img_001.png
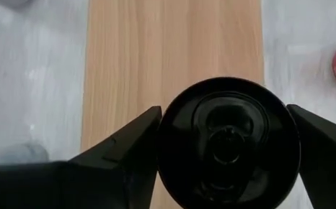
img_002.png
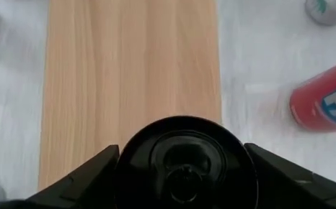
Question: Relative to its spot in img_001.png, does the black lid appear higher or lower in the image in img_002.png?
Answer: lower

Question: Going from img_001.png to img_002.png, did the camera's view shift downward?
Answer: no

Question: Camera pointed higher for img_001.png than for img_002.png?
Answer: no

